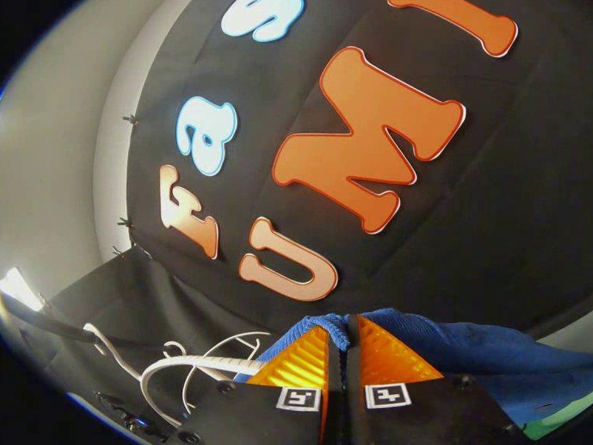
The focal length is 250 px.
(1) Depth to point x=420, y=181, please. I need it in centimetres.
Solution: Approx. 48.4 cm.
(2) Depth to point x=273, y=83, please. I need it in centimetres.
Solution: Approx. 52.5 cm.
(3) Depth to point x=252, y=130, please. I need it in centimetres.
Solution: Approx. 59.9 cm.
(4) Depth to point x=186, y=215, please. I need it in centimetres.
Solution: Approx. 79.6 cm.
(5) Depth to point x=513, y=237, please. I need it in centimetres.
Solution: Approx. 44.3 cm.
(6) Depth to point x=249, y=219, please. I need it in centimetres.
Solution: Approx. 70.3 cm.
